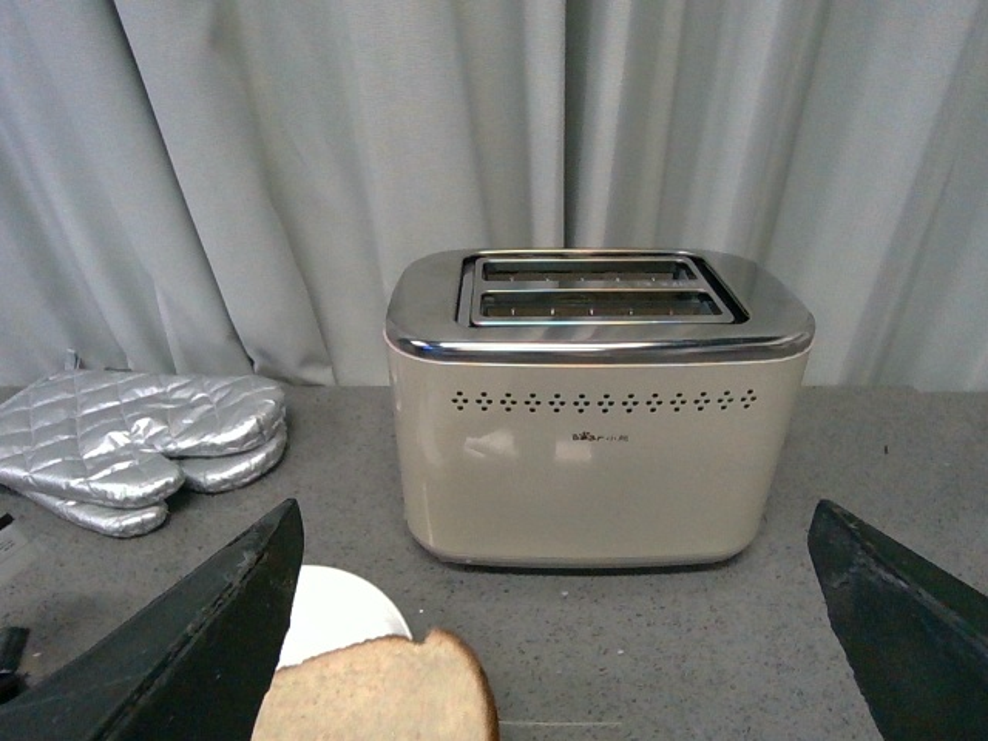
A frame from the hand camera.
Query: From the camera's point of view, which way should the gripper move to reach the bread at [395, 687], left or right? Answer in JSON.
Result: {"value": "left"}
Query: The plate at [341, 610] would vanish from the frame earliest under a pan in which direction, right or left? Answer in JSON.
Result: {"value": "right"}
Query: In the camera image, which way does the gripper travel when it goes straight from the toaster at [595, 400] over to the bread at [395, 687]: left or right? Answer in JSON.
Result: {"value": "left"}
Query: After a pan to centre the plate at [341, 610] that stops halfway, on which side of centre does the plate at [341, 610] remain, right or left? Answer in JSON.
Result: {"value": "left"}
